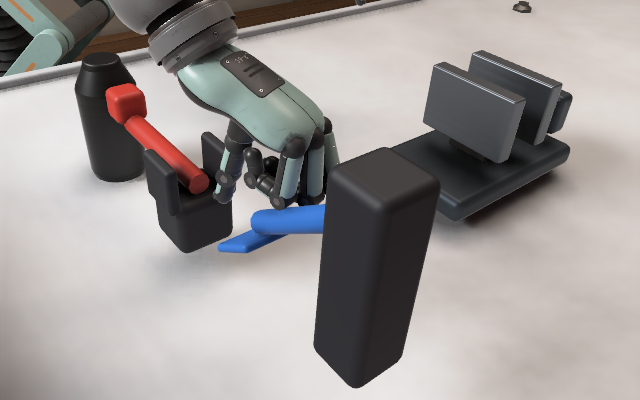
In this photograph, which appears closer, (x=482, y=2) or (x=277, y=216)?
(x=277, y=216)

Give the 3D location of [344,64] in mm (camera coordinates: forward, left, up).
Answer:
(1032, -45, 249)

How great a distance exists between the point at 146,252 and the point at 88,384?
0.163 m

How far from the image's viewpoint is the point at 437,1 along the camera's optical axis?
1382 mm

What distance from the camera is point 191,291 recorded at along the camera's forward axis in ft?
1.818

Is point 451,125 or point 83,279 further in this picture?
point 451,125

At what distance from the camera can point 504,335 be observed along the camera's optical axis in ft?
1.752

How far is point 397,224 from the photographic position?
29.8 cm

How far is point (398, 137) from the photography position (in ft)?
2.713

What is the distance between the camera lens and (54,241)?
60.0 centimetres

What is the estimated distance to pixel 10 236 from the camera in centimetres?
60.2

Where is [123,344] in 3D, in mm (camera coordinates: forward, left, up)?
(498, 174, -128)

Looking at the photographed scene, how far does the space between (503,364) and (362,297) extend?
0.245 meters

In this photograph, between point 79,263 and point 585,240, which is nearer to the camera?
point 79,263

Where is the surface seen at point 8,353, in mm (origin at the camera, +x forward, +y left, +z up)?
(483, 268, -132)

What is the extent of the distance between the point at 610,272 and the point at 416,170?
414 millimetres

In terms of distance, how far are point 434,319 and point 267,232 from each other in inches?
8.23

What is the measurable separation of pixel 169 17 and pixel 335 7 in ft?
11.456

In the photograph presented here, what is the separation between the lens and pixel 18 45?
1.091 metres

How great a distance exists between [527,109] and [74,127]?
60.8cm

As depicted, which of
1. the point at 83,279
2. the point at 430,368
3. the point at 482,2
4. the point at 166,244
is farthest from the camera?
the point at 482,2

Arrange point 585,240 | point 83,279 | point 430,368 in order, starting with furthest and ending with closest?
point 585,240
point 83,279
point 430,368

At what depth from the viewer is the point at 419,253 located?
1.089 feet
